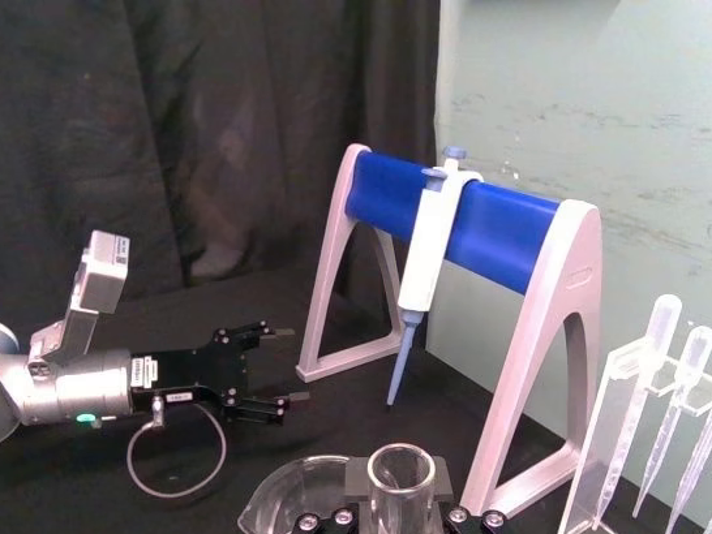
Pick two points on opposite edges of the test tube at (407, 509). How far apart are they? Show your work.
Physical span ≈ 1.7 cm
Edge pixels: (370, 510), (431, 509)
Span in pixels = √((431 - 370)² + (510 - 509)²) = 61 px
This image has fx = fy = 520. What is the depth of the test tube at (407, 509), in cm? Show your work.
Depth = focal length · physical span / span in pixels = 520 · 1.7 / 61 = 14.5 cm
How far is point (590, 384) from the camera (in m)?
0.43
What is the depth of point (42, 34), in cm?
63.4
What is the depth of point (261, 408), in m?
0.44
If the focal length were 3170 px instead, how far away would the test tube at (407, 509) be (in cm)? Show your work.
Depth = focal length · physical span / span in pixels = 3170 · 1.7 / 61 = 88.3 cm
